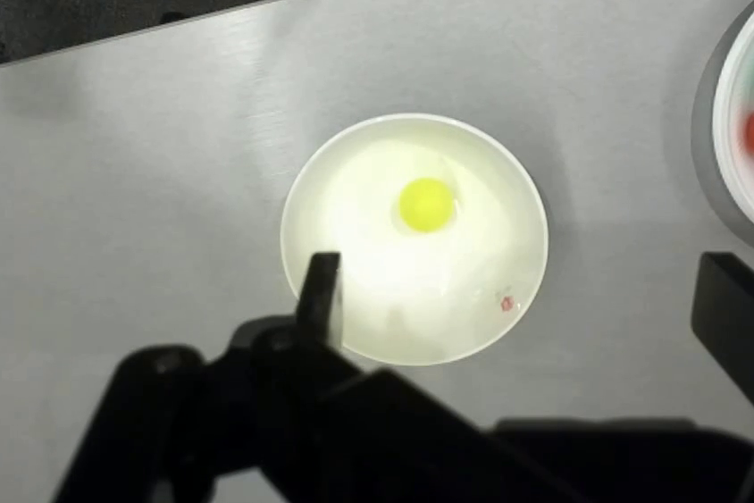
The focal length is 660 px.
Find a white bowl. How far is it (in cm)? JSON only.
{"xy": [439, 288], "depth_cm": 49.3}
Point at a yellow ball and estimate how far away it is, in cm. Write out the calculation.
Position in the image: (427, 196)
Edges: (399, 205), (453, 205)
Size in the image = 453 − 399 = 54 px
True size ≈ 3.8 cm
Depth = focal length × true size / size in the image = 660 × 3.8 / 54 = 46.4 cm
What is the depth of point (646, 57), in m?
0.463
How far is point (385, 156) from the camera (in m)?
0.477
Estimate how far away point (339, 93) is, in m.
0.484
